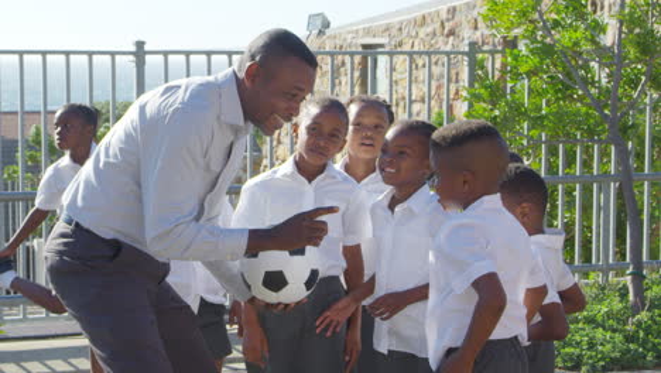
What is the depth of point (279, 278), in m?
4.227
